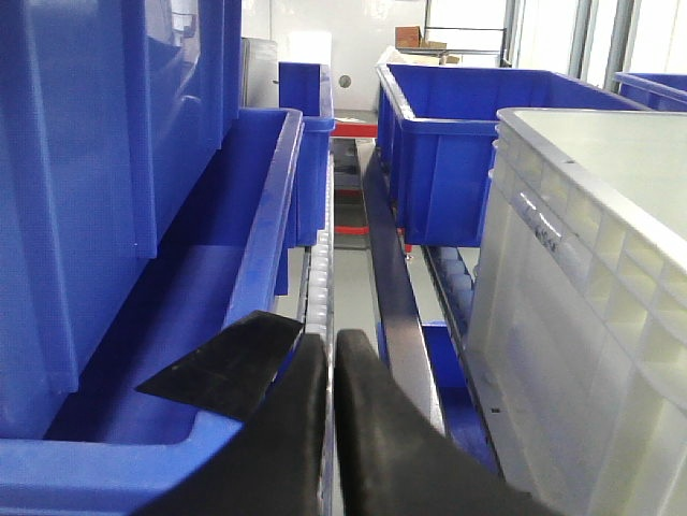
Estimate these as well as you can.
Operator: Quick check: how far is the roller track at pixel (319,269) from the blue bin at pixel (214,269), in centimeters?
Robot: roughly 12.6 centimeters
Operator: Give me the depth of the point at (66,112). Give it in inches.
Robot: It's 7.6 inches away.
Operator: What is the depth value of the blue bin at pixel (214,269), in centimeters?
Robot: Depth: 58.7 centimeters.
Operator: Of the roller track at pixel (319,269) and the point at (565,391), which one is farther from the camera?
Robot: The roller track at pixel (319,269) sits farther back.
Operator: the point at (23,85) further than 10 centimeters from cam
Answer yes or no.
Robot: Yes
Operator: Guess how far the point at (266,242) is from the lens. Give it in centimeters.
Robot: It's about 30.2 centimeters away.
